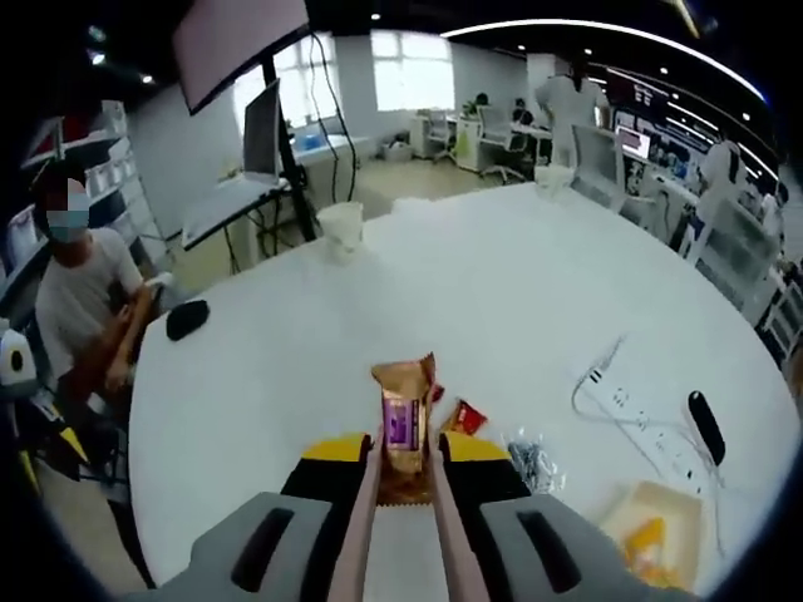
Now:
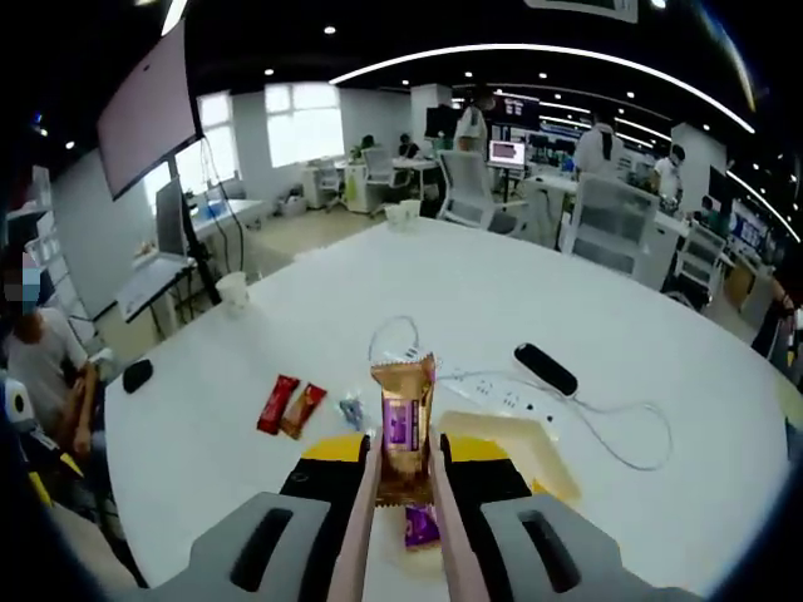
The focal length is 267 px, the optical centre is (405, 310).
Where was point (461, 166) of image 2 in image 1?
[592, 143]
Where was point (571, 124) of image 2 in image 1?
[684, 129]
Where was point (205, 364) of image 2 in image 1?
[282, 323]
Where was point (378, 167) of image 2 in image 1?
[494, 127]
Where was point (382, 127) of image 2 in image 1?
[495, 88]
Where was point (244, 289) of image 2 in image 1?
[358, 224]
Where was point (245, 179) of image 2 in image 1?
[347, 119]
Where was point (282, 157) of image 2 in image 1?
[389, 102]
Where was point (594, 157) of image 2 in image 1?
[720, 174]
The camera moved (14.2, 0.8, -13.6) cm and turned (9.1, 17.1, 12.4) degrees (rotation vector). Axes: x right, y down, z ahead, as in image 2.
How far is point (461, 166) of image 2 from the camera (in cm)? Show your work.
Match in image 1: (592, 143)
Lens distortion: too large to triangulate
Depth ~ 141.6 cm
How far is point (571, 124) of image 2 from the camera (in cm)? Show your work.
Match in image 1: (684, 129)
Lens distortion: too large to triangulate
Depth ~ 391.0 cm
